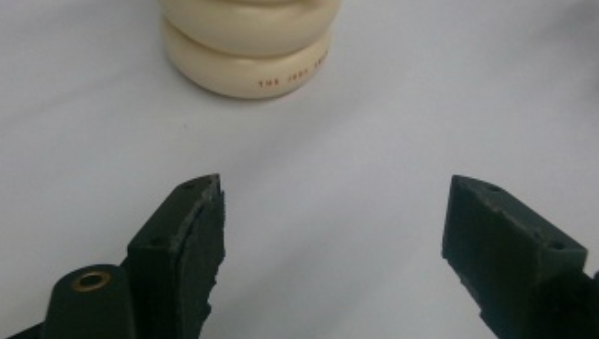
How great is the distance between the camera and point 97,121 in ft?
0.702

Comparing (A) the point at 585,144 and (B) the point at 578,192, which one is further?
(A) the point at 585,144

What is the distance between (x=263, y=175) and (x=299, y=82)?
0.061 m

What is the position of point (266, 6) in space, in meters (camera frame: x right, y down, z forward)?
(-0.015, -0.074, 0.181)

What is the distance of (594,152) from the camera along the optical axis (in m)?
0.259

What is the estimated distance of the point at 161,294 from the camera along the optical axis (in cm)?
6.9

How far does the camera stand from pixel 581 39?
1.072 feet

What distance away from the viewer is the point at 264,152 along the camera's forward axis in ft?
0.721

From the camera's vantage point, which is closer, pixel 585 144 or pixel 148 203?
pixel 148 203

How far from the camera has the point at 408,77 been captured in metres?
0.270

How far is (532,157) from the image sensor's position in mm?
248

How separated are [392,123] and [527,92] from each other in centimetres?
11.4

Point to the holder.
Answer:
(246,37)

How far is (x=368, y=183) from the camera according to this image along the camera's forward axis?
21.9cm

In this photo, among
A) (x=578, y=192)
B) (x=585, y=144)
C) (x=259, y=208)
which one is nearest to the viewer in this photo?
(x=259, y=208)

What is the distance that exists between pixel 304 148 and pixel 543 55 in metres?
0.218

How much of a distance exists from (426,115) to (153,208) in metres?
0.173

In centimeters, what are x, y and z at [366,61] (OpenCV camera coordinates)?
(4.6, -7.4, 27.2)
